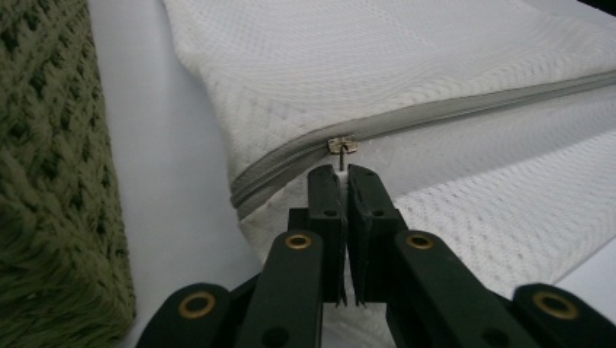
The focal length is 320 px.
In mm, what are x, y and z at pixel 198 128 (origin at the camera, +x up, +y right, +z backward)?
(25, -59, -168)

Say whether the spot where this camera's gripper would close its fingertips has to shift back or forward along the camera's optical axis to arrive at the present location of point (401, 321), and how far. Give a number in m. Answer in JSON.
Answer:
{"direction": "back", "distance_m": 0.044}

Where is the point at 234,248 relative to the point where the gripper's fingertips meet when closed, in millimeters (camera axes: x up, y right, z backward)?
(-20, -37, -4)

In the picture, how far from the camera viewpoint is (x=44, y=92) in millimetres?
89

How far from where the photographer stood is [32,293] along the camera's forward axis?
0.064 meters

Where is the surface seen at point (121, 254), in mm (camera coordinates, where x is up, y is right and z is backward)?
(-28, -66, -111)

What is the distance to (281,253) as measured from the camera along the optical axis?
6.8 centimetres

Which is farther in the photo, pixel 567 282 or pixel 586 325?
pixel 567 282

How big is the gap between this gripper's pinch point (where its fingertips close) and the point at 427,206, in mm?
52

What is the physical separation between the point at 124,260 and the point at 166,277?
16 mm

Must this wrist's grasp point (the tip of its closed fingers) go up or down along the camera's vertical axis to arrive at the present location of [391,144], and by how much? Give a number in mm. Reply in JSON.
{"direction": "up", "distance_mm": 23}

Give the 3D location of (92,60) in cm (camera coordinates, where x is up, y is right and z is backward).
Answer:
(6.4, -12.0, -17.4)

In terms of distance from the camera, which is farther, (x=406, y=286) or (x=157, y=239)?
(x=157, y=239)

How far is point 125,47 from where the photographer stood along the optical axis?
0.689 ft

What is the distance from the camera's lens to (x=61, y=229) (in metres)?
0.068

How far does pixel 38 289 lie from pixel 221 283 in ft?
0.193

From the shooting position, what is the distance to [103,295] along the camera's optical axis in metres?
0.080

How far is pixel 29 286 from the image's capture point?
0.205ft

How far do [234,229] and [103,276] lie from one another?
0.049 m

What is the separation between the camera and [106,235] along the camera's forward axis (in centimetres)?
9.9

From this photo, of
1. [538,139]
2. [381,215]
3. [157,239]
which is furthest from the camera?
[538,139]

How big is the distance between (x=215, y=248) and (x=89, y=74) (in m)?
0.111

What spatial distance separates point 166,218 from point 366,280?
0.092 m

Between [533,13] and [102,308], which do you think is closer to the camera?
[102,308]

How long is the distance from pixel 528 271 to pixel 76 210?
0.151 meters

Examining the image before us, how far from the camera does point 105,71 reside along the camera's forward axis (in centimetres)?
19.0

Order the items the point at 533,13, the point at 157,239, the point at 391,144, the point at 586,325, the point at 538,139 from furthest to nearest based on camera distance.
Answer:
the point at 533,13 → the point at 538,139 → the point at 391,144 → the point at 157,239 → the point at 586,325
